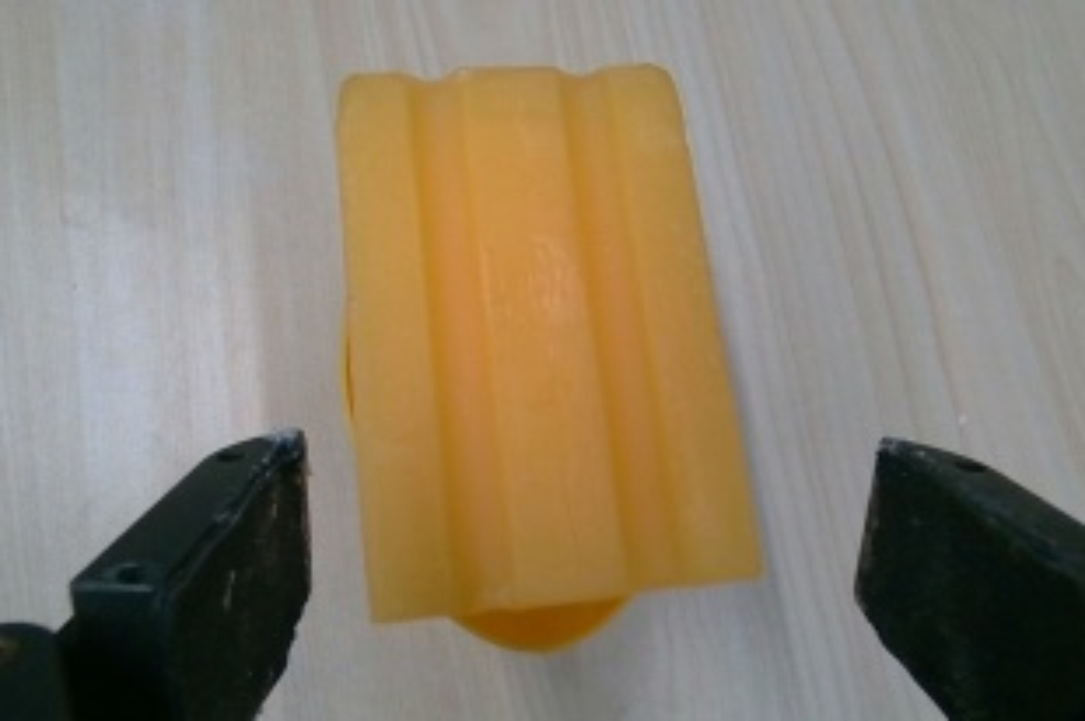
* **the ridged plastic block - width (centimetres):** 7.1
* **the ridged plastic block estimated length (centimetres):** 11.8
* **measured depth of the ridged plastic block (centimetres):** 14.2
